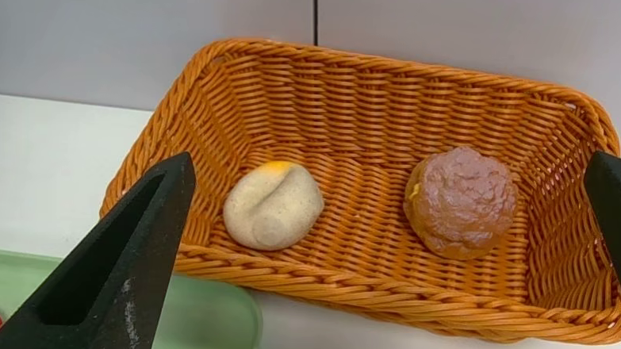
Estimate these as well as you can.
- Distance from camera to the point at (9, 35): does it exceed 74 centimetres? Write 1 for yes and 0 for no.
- 0
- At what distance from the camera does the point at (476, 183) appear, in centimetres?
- Around 32 centimetres.
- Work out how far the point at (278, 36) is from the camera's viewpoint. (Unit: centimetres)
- Around 39 centimetres.
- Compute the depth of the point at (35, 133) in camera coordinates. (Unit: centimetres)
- Around 46 centimetres.
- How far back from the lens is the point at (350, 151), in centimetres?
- Around 42 centimetres.
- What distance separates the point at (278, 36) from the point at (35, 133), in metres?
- Around 0.24 metres.
